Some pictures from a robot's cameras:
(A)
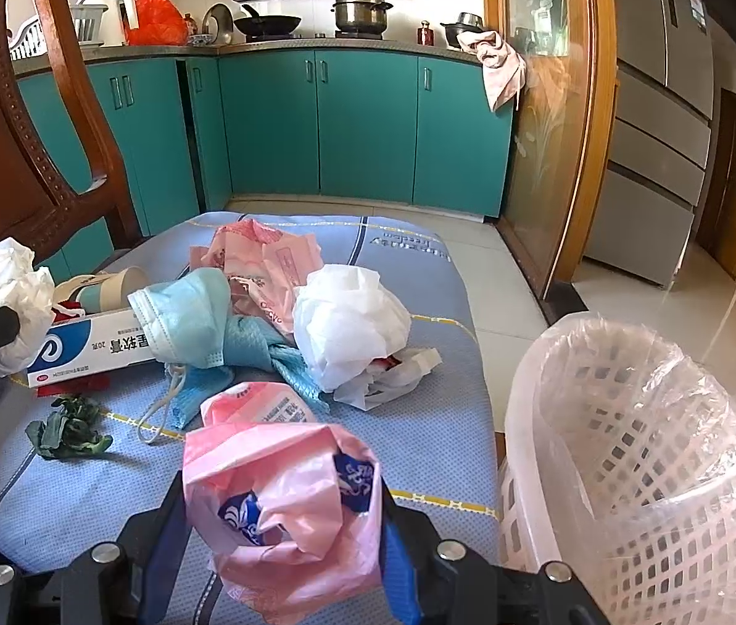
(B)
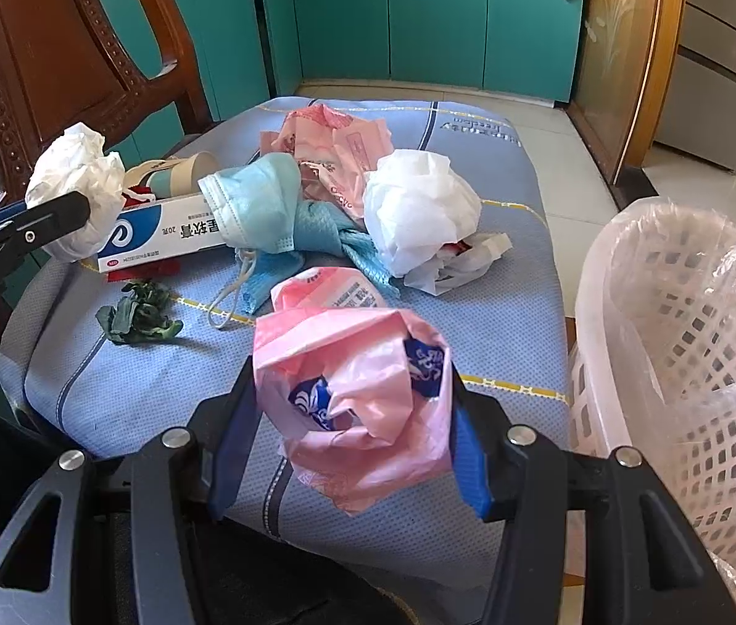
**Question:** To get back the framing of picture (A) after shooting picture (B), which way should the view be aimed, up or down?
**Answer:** up

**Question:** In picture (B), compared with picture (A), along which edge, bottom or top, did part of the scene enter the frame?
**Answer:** bottom

